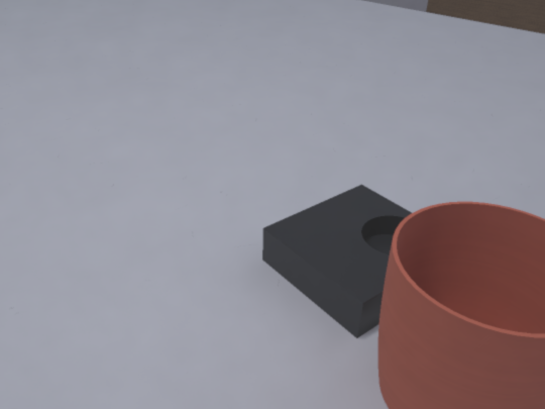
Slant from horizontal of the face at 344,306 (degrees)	90 degrees
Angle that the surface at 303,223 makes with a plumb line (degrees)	90 degrees
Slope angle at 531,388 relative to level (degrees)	88 degrees
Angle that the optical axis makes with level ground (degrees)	33 degrees
